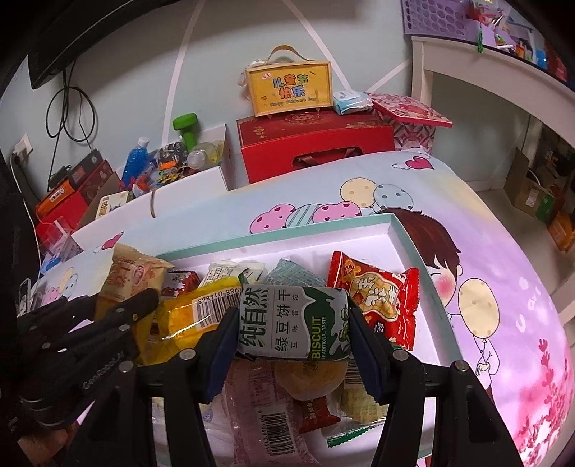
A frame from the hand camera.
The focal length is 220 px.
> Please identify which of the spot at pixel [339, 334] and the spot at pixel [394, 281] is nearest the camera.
the spot at pixel [339, 334]
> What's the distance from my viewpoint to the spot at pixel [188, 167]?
0.487 m
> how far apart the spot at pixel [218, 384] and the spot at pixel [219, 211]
0.295 m
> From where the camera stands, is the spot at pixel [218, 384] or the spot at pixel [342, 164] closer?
the spot at pixel [218, 384]
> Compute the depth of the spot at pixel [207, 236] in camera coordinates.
0.295 m
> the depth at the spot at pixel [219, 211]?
0.330 m
